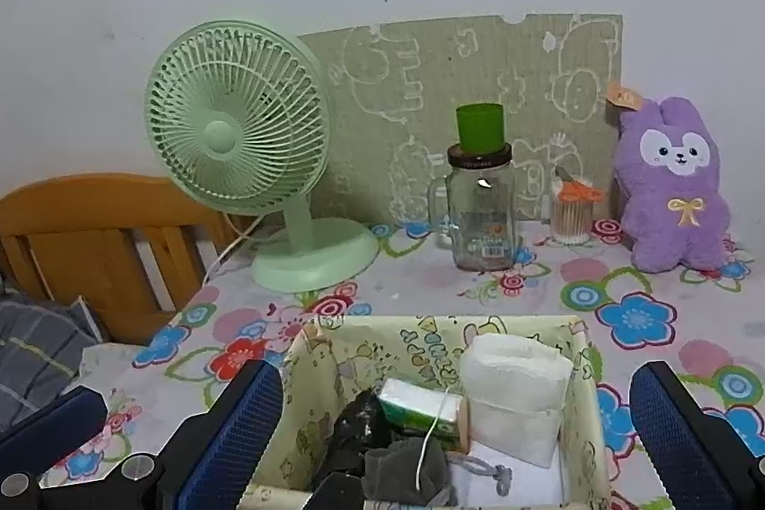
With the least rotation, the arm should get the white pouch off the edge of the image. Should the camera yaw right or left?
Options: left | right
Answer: left
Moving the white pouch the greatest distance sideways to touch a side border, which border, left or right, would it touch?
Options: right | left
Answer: left
